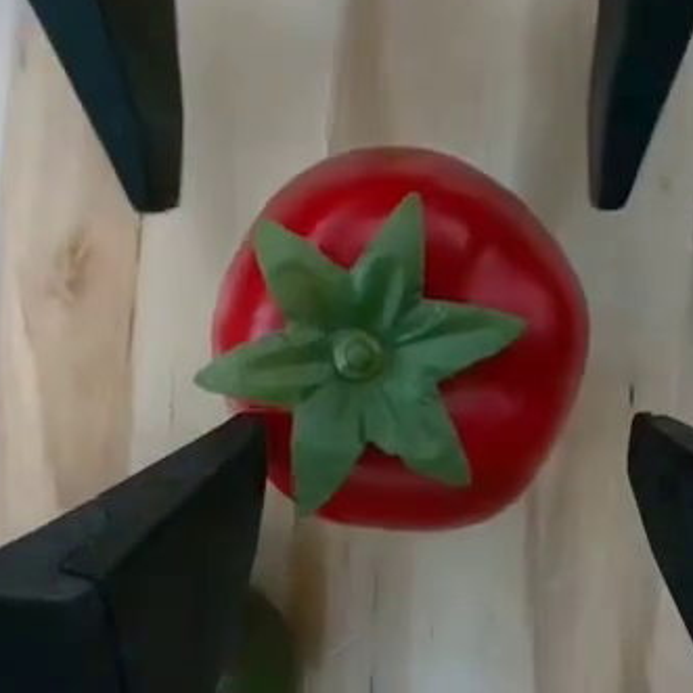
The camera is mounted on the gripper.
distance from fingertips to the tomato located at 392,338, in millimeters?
21
